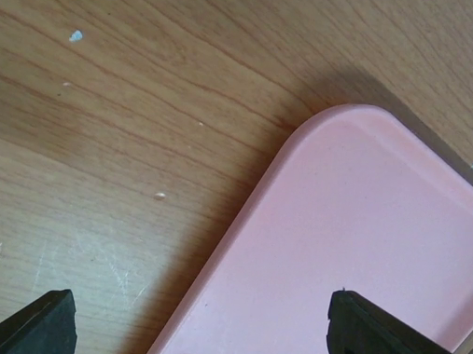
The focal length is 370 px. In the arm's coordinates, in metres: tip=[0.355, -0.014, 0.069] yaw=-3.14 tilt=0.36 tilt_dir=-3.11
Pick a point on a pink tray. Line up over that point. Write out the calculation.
Pink tray: pixel (357, 210)
Going straight down, the gripper lands at: (151, 214)
Error right in the picture ≈ 0.102 m
Error up in the picture ≈ -0.015 m
Picture right, in the arm's axes = (cos(yaw), sin(yaw)) = (cos(-3.14), sin(-3.14)) = (-1.000, -0.002)
Picture up, in the arm's axes = (-sin(yaw), cos(yaw)) = (0.002, -1.000)
Move = error right × picture right + error up × picture up = 0.102 × (-1.000, -0.002) + (-0.015) × (0.002, -1.000) = (-0.102, 0.015) m
Goal = tip + move = (0.355, -0.014) + (-0.102, 0.015) = (0.253, 0.001) m
Length of the move = √((-0.102)² + 0.015²) = 0.103 m
Already lined up (within 0.02 m)? 0.103 ≥ 0.02, so no
